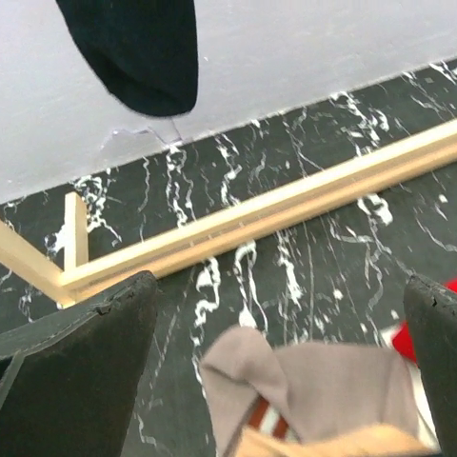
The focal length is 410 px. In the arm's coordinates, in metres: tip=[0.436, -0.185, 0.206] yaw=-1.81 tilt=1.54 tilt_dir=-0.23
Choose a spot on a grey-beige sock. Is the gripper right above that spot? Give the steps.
Grey-beige sock: pixel (333, 386)
Going straight down, the gripper lands at: (329, 409)
Gap right in the picture ≈ 0.004 m
Gap up in the picture ≈ 0.017 m
Picture right, in the arm's axes = (cos(yaw), sin(yaw)) = (cos(-1.81), sin(-1.81)) = (-0.237, -0.972)
Picture up, in the arm's axes = (-sin(yaw), cos(yaw)) = (0.972, -0.237)
Move = gap right × picture right + gap up × picture up = 0.004 × (-0.237, -0.972) + 0.017 × (0.972, -0.237) = (0.016, -0.008) m
New position = tip + move = (0.436, -0.185) + (0.016, -0.008) = (0.452, -0.193) m
Distance to move = √(0.016² + (-0.008)²) = 0.018 m
Lined up (within 0.02 m)? 0.018 < 0.02, so yes
